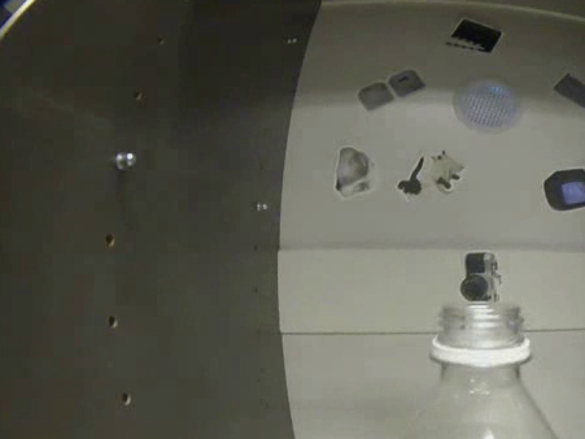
By my estimate, the point at (275, 340) is 33.7 cm from the camera.
The point at (271, 433) sits 28.8 cm from the camera.
Along the camera's viewing axis, the point at (269, 377) is 30.7 cm out.
The 3D distance between the small dark knob @ (479, 275) and the point at (580, 418) comes to 18.5 cm.
Relative to the camera, the point at (580, 418) sits at a depth of 26.3 cm.
The small dark knob @ (479, 275) lies at roughly 31.3 cm from the camera.
Checking the point at (367, 296) against the point at (398, 44), the one with less depth is the point at (367, 296).
The distance between the camera and the point at (375, 348) comes out to 32.6 cm.
